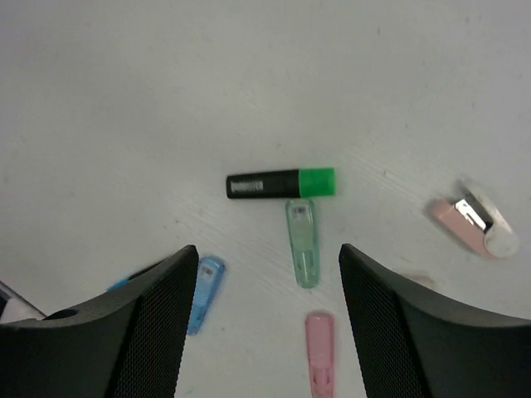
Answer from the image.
> What's the end-to-end length of the green highlighter seen at (x=299, y=211)?
(A) 2 cm
(B) 1 cm
(C) 4 cm
(D) 9 cm
(D) 9 cm
